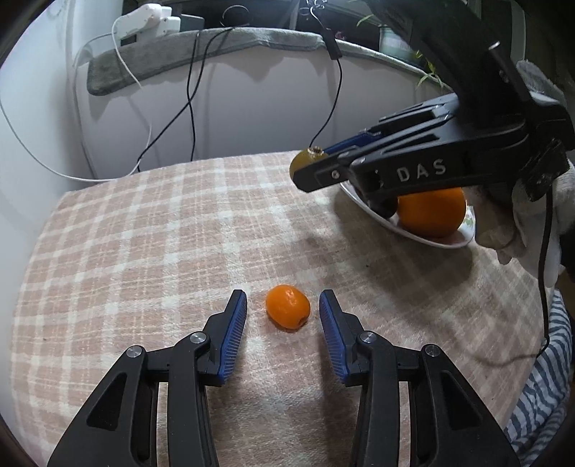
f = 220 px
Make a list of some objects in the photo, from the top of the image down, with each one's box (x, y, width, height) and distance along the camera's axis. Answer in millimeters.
1. white plate: [340, 181, 135, 68], 167 mm
2. small orange fruit: [397, 188, 69, 50], 153 mm
3. small orange fruit: [266, 285, 44, 45], 116 mm

